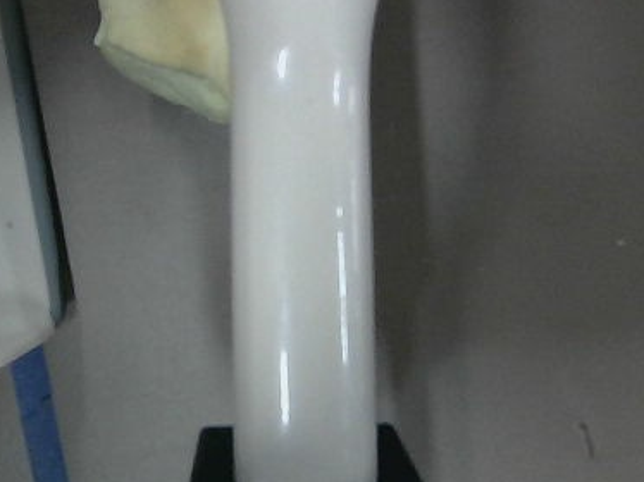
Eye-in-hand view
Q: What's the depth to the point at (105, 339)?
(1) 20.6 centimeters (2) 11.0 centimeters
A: 1
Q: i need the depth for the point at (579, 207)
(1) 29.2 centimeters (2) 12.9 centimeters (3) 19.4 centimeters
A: 3
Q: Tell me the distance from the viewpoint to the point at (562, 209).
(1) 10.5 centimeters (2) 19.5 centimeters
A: 2
